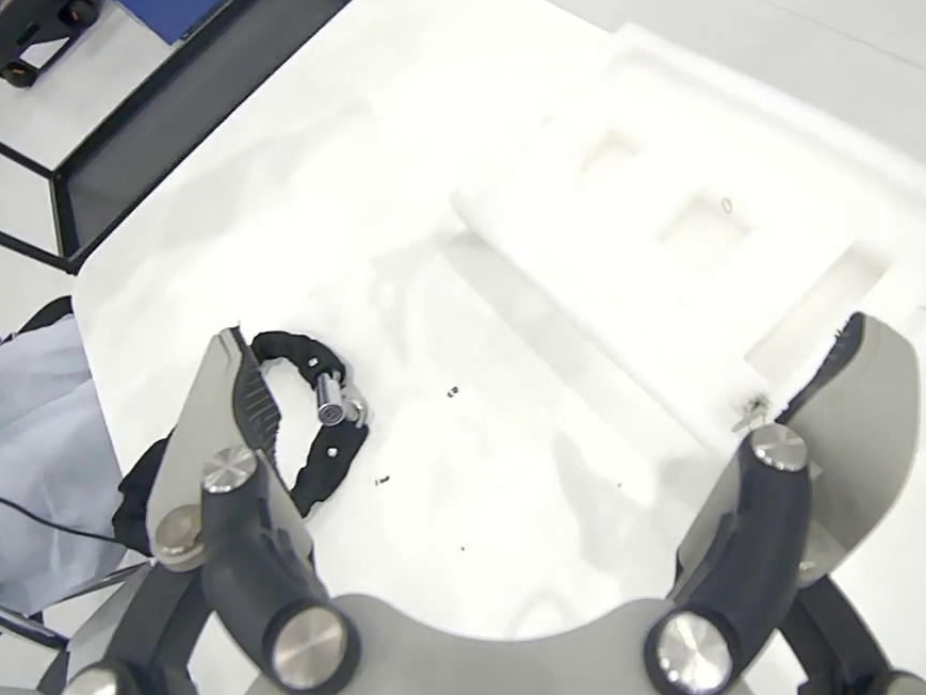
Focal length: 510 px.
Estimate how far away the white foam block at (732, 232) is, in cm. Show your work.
Real size: about 21.3 cm
Edges: (615, 359), (837, 120)
Size in the image = sqrt((837 - 615)^2 + (359 - 120)^2) = 326 px
Depth = focal length * real size / size in the image = 510 * 21.3 / 326 = 33.3 cm
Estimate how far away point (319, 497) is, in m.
0.37
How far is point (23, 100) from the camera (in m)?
2.33
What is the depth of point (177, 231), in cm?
55.0
